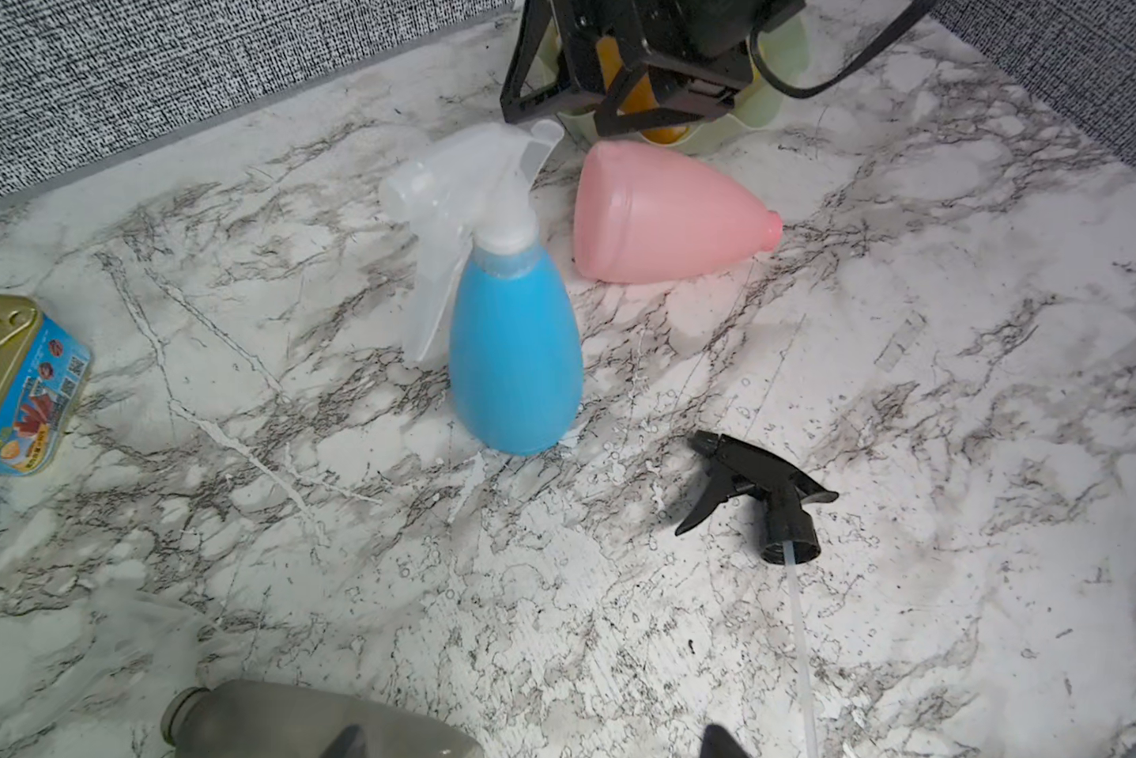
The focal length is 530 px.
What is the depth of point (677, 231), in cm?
35.1
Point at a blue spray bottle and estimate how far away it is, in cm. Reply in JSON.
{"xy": [514, 358], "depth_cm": 26.1}
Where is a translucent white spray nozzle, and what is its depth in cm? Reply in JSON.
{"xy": [462, 180], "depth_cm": 18.5}
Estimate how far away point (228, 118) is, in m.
0.446
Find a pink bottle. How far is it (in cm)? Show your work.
Location: (660, 212)
Endpoints: (575, 207), (782, 227)
Size in the image = sqrt((782 - 575)**2 + (227 - 207)**2) = 208 px
Physical size ~ 14.8 cm
Depth = focal length * physical size / size in the image = 530 * 14.8 / 208 = 37.7 cm
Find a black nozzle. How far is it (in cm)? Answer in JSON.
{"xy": [759, 493], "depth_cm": 32.2}
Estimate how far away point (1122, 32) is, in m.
0.419
